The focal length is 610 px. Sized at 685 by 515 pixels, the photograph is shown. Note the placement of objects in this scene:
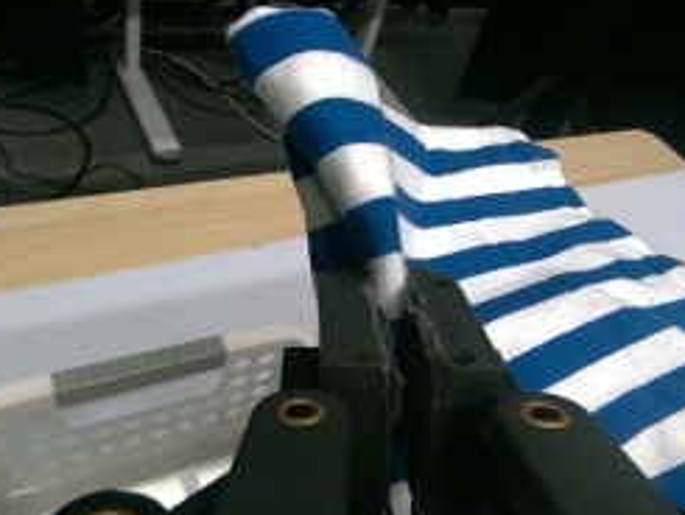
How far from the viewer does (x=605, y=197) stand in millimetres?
627

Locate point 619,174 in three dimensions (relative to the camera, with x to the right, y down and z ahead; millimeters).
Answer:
(318, -95, 707)

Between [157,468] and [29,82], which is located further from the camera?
[29,82]

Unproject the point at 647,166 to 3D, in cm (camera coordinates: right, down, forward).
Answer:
(36.5, -10.9, 73.7)

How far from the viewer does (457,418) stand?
3.08 inches

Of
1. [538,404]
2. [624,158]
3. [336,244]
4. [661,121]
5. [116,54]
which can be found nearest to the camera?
[538,404]

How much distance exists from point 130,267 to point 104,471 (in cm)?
16.5

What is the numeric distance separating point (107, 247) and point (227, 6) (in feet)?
6.098

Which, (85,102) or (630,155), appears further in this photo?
(85,102)

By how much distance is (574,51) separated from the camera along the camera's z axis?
165.1cm

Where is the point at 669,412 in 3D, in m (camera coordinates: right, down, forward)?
(0.076, 0.036, 0.140)

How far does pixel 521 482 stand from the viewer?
2.50 inches

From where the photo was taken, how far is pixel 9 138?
143.7 centimetres

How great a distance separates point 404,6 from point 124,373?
2370 millimetres

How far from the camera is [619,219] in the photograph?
606mm

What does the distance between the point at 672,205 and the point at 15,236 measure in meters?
0.624

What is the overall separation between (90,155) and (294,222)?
1.134 m

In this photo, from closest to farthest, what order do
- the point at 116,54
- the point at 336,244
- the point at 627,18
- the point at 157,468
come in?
the point at 336,244 → the point at 157,468 → the point at 627,18 → the point at 116,54

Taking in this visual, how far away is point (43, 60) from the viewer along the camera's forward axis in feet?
4.686

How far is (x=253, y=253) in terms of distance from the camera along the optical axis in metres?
0.450

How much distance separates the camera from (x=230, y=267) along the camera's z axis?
1.430 ft

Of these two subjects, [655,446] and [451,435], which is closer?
[451,435]
